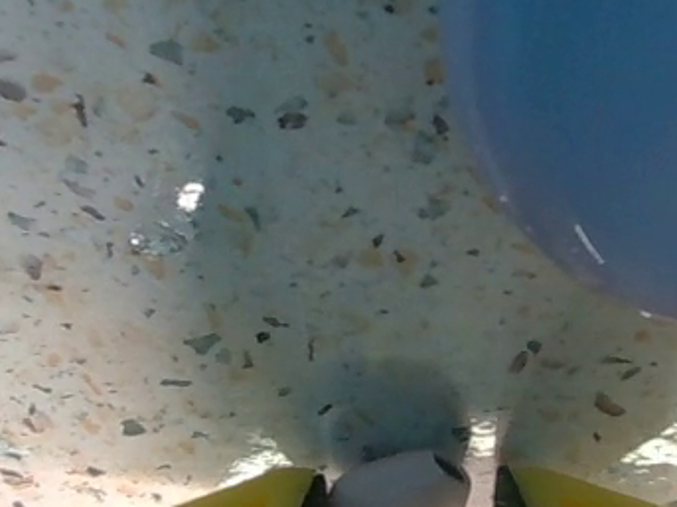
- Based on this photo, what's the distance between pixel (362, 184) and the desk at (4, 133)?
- 3.5 centimetres.
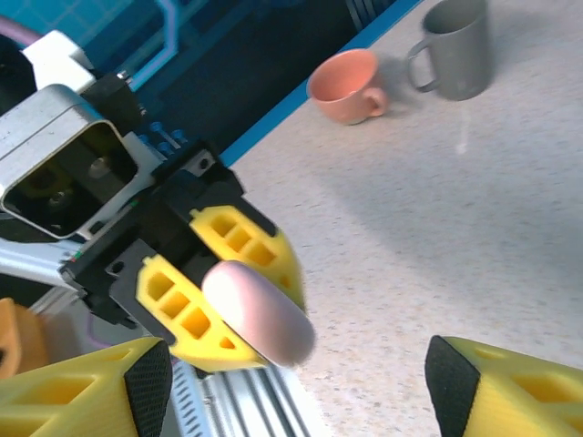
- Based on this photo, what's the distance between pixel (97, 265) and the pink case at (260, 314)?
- 9.1 centimetres.
